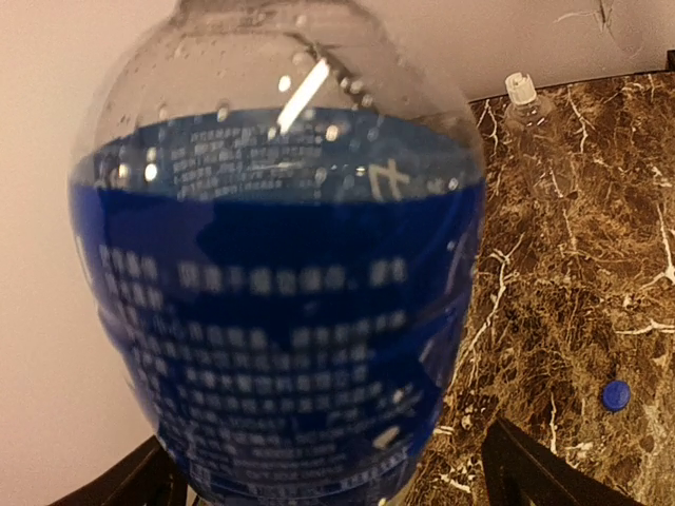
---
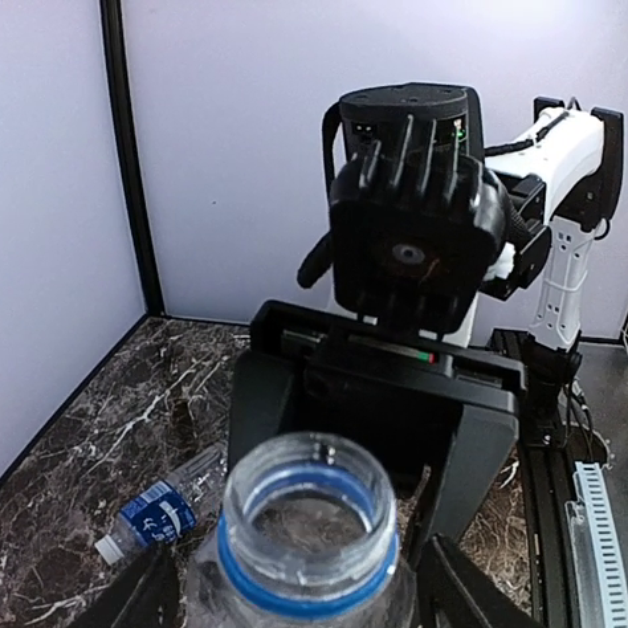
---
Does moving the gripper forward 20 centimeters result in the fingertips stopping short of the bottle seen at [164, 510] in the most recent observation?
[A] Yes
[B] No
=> [A]
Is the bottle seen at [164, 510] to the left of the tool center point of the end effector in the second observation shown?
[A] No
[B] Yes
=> [B]
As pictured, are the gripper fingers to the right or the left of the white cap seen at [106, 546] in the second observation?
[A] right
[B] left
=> [A]
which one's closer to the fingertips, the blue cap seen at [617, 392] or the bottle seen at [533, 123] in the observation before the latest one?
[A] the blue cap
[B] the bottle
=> [A]
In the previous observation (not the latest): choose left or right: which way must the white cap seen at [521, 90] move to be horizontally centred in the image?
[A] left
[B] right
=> [A]
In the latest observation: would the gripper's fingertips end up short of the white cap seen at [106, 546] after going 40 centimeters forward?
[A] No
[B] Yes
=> [A]
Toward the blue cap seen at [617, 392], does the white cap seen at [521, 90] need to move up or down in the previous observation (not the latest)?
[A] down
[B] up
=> [A]
